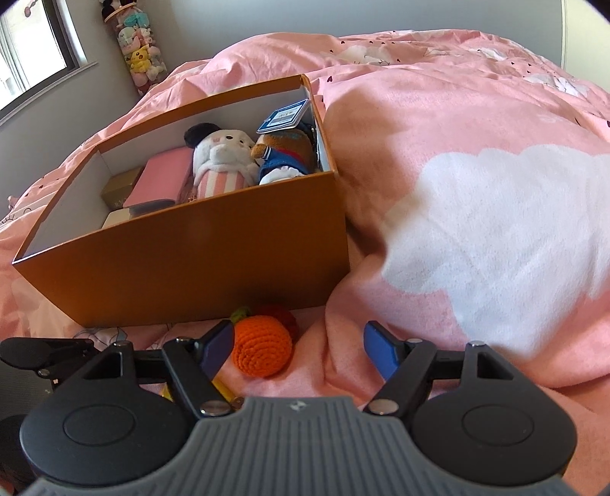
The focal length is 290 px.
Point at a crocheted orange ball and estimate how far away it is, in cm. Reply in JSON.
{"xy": [262, 349], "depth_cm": 16.9}
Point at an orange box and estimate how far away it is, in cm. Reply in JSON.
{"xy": [198, 267], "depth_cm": 17.4}
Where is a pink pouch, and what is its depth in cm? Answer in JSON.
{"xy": [162, 181], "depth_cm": 28.0}
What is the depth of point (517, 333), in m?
0.092
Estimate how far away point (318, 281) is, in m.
0.193
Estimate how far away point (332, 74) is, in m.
0.423
